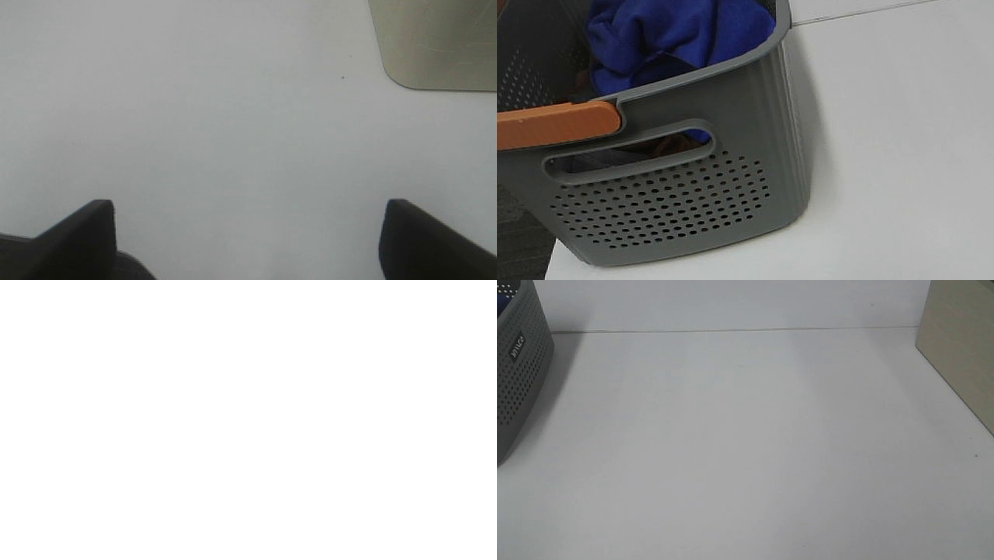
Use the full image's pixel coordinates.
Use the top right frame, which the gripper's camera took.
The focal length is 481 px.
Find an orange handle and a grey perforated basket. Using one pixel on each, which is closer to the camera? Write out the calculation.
Orange handle: at (553, 124), depth ≈ 30.0 cm
Grey perforated basket: at (672, 202), depth ≈ 38.6 cm
Compare the depths: 30.0 < 38.6
Answer: orange handle
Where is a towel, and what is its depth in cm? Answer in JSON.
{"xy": [672, 36], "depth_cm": 54.5}
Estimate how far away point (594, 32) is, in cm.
54.7
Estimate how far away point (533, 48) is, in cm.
49.4
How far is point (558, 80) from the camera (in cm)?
53.1
